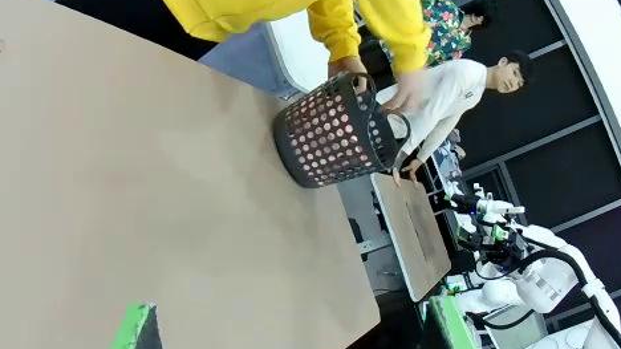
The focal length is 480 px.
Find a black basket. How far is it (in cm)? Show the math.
Position in the image: (332, 137)
Edge pixels: (314, 90), (351, 177)
Span in pixels = sqrt((351 - 314)^2 + (177 - 90)^2) = 95 px
Physical span ≈ 19.6 cm
Depth = focal length * physical span / span in pixels = 480 * 19.6 / 95 = 99.0 cm
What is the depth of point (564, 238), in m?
4.178
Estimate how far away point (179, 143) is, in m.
0.715
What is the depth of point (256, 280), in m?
0.764
